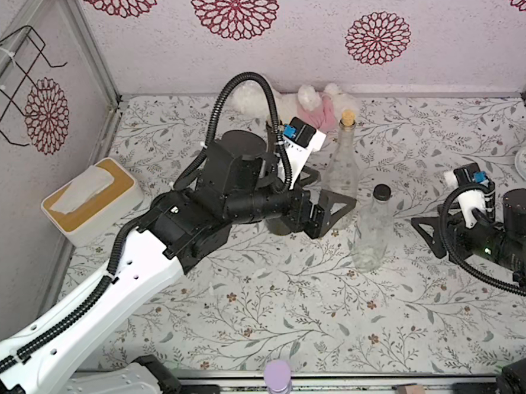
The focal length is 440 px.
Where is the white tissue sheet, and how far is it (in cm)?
(89, 182), 98.9 cm
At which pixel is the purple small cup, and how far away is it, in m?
(278, 373), 0.706 m
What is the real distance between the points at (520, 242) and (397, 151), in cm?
55.1
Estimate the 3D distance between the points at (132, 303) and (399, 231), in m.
0.644
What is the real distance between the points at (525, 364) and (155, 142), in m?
0.920
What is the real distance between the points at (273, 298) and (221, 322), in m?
0.109
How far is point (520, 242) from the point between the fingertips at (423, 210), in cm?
19.9
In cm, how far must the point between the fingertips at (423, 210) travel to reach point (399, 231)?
22.4
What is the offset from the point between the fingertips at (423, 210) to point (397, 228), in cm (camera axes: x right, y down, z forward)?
0.2, 7.6, 21.9
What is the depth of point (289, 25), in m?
1.108
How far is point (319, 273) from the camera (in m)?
0.919
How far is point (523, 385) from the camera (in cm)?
65.5
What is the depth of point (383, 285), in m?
0.901
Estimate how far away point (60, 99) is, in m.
1.030
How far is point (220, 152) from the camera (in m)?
0.505
